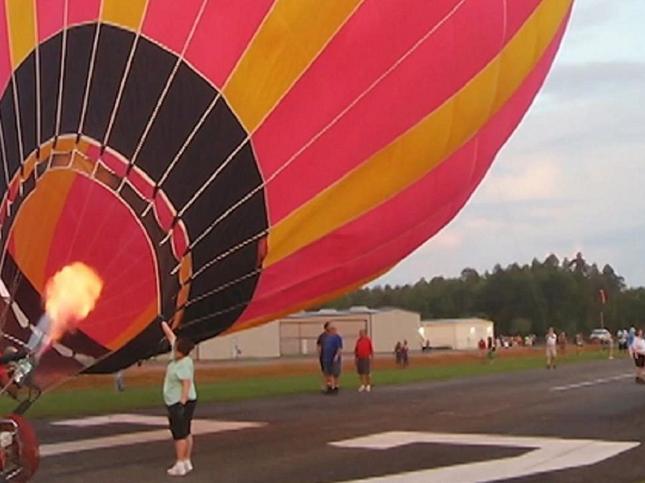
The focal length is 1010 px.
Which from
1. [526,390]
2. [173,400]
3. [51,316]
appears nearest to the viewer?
[51,316]

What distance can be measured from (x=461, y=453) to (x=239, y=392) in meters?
9.62

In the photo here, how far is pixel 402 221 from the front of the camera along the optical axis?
8923mm

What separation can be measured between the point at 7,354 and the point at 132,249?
1259mm

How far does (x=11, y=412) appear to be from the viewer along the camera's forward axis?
21.3ft

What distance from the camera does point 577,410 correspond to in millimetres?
12889

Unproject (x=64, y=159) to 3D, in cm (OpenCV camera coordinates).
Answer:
(-180, -57, 703)

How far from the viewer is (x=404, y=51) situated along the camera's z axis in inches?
314

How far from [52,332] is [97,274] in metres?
0.49

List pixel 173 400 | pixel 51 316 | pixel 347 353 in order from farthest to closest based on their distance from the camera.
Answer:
pixel 347 353 > pixel 173 400 > pixel 51 316

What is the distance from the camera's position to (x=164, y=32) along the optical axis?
7078mm

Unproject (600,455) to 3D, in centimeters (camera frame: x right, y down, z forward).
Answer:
(234, 180, 856)

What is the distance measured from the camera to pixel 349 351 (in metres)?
52.6

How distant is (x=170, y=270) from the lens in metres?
7.04

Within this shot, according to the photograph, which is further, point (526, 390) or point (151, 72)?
point (526, 390)

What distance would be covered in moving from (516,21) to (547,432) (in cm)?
417

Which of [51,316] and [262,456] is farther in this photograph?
[262,456]

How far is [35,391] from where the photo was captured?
6.64m

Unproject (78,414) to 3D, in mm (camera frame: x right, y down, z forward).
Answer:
(-3176, 2265, 13184)

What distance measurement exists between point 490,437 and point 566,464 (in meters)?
2.01

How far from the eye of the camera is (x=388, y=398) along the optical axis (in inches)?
631

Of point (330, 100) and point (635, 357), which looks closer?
point (330, 100)

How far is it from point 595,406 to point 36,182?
899 centimetres
